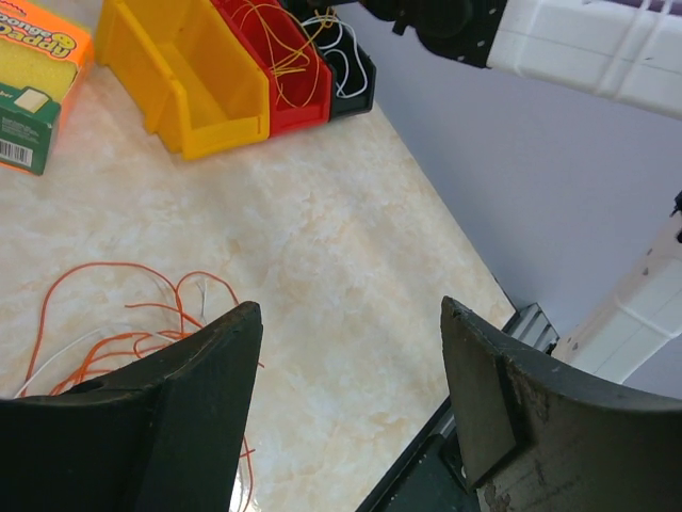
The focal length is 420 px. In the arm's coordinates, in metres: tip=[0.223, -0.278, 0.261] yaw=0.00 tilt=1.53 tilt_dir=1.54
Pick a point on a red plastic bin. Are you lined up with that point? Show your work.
Red plastic bin: at (288, 117)
Spot straight below the gripper: (159, 441)
Gap right in the image ≈ 0.039 m
Gap up in the image ≈ 0.376 m
Image right, in the arm's axes = (cos(yaw), sin(yaw)) = (cos(0.00), sin(0.00)) = (1.000, 0.000)
Image up, in the arm's axes = (-sin(yaw), cos(yaw)) = (0.000, 1.000)
Move = gap right * image right + gap up * image up = 0.039 * (1.000, 0.000) + 0.376 * (0.000, 1.000) = (0.039, 0.376) m
New position = tip + move = (0.223, -0.278) + (0.039, 0.376) = (0.262, 0.098) m
Length of the move = sqrt(0.039^2 + 0.376^2) = 0.378 m
Lined up (within 0.02 m)? 0.378 >= 0.02, so no
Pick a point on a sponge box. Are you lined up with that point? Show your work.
Sponge box: at (46, 50)
Spot straight below the gripper: (159, 441)
Gap right in the image ≈ -0.180 m
Gap up in the image ≈ 0.250 m
Image right, in the arm's axes = (cos(yaw), sin(yaw)) = (cos(0.00), sin(0.00)) = (1.000, 0.000)
Image up, in the arm's axes = (-sin(yaw), cos(yaw)) = (0.000, 1.000)
Move = gap right * image right + gap up * image up = -0.180 * (1.000, 0.000) + 0.250 * (0.000, 1.000) = (-0.180, 0.250) m
New position = tip + move = (0.223, -0.278) + (-0.180, 0.250) = (0.043, -0.028) m
Length of the move = sqrt((-0.180)^2 + 0.250^2) = 0.308 m
Lined up (within 0.02 m)? 0.308 >= 0.02, so no
